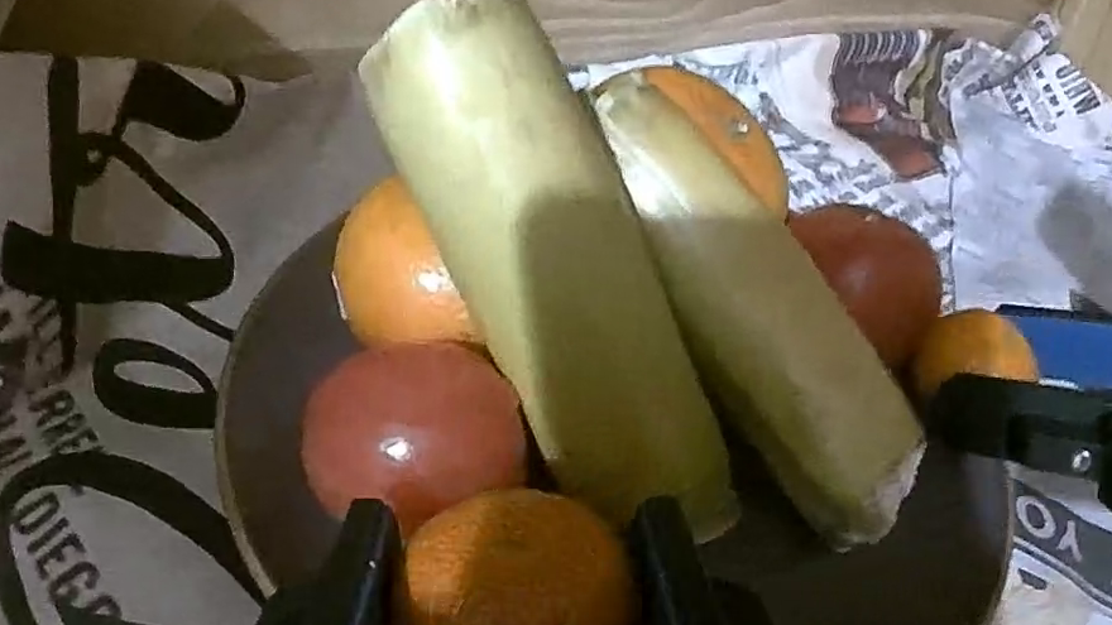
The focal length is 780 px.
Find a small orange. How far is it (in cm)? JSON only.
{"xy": [514, 600], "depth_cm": 9.7}
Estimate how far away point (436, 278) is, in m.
0.164
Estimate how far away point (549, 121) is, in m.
0.128
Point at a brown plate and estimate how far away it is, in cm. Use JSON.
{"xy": [900, 611], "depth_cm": 14.6}
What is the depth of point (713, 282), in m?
0.150
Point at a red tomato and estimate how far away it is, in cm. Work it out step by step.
Pixel: (416, 428)
Edges: (305, 477), (510, 388)
Size in pixels = √((510 - 305)² + (477 - 388)²) = 223 px
Actual size ≈ 4.1 cm
Depth = focal length · actual size / size in pixels = 780 · 4.1 / 223 = 14.3 cm
